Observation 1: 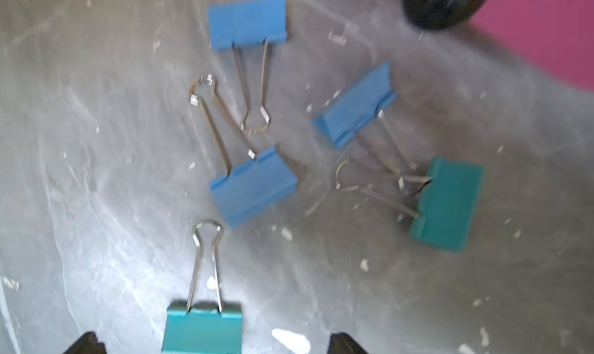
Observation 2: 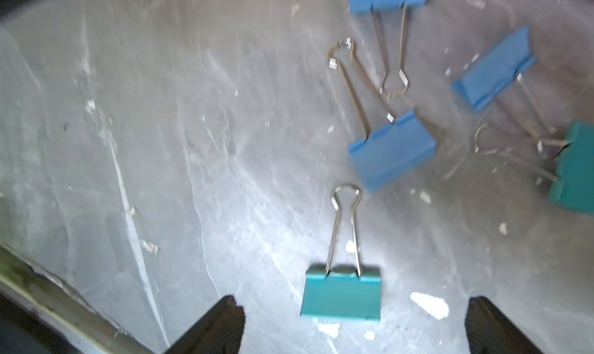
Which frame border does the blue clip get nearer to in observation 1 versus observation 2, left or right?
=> left
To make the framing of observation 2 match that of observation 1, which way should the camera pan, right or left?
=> right
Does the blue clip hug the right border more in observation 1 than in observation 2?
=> no
